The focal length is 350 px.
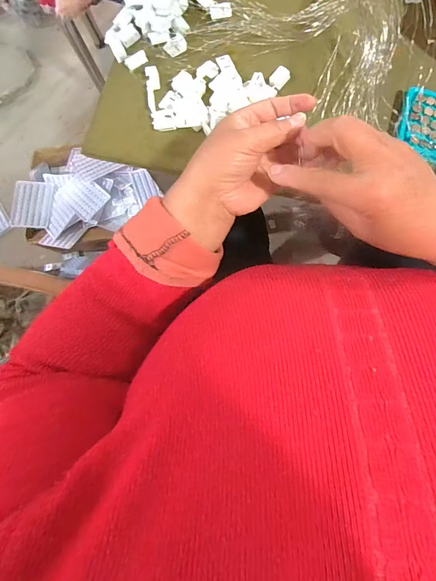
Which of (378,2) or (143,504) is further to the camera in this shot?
(378,2)

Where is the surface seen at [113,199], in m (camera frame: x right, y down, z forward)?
(-0.288, -0.267, 0.979)

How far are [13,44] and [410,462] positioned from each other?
1.780 metres

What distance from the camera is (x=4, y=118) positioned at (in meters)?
1.222

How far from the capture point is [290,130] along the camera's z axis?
0.270 m

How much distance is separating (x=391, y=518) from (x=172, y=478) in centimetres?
10.0

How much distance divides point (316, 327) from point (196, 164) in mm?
161

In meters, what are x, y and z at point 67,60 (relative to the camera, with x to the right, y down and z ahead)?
(-0.578, -0.891, 1.254)

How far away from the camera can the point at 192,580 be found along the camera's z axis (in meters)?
0.168

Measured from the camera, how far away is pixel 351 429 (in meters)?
0.193

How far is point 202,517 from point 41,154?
1.128 meters

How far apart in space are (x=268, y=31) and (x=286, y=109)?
15.5 cm

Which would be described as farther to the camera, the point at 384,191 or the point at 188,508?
the point at 384,191

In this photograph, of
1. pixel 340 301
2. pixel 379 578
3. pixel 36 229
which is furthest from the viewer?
pixel 36 229

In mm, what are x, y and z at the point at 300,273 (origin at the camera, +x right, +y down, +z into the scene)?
(68, -17, 282)

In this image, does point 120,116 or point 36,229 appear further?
point 36,229

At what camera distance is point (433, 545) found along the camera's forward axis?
0.160 metres

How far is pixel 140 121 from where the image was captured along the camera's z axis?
40.8cm

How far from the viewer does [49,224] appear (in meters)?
1.018

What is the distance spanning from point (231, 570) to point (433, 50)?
55.2 centimetres

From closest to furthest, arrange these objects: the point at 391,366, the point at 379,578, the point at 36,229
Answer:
the point at 379,578, the point at 391,366, the point at 36,229

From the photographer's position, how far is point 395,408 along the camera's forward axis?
0.197 metres

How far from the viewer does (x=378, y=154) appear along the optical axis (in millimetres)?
222
